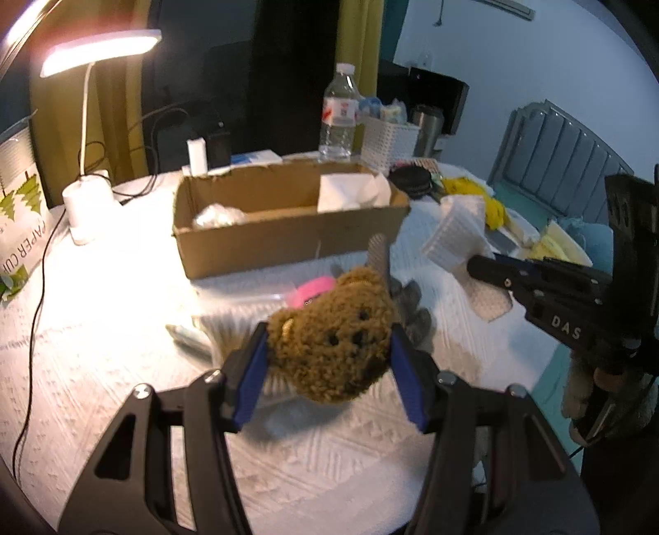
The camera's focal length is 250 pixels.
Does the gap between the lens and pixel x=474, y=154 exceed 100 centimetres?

yep

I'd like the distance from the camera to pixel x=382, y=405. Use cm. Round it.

18 centimetres

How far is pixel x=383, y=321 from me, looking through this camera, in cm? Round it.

11 centimetres

